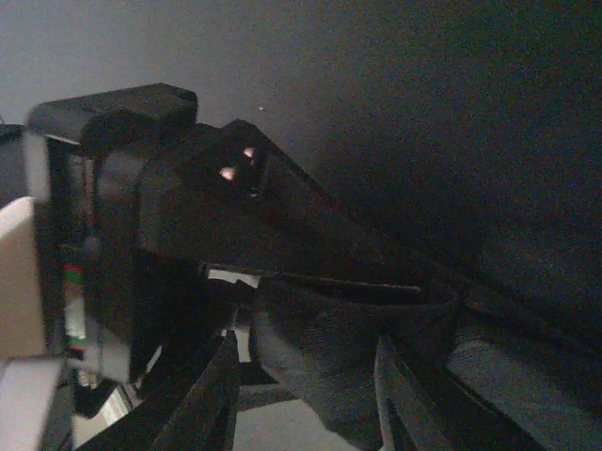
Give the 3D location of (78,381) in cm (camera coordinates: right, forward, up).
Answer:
(-7.0, 11.6, -4.9)

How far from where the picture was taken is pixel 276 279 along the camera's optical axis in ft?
0.337

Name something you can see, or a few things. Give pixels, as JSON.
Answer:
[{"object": "tie", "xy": [348, 348]}]

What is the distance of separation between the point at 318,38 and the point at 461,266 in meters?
0.094

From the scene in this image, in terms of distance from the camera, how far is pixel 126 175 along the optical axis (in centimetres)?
7.8

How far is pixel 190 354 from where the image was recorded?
0.396ft

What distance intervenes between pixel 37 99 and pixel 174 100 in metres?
0.391

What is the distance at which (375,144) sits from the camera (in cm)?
12.6

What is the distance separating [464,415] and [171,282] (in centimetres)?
9.2

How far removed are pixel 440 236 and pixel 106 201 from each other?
0.094m

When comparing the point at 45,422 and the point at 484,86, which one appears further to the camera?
the point at 484,86

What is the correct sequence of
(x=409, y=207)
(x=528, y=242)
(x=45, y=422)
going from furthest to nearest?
(x=409, y=207) > (x=528, y=242) > (x=45, y=422)

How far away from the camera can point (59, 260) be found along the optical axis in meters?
0.090

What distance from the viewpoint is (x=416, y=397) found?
66 millimetres

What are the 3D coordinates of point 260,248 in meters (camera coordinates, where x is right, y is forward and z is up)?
(-0.009, 0.091, -0.005)

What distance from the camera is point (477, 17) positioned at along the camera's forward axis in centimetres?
9.8

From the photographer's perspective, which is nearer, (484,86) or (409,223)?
(484,86)

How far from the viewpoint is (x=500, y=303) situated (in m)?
0.106
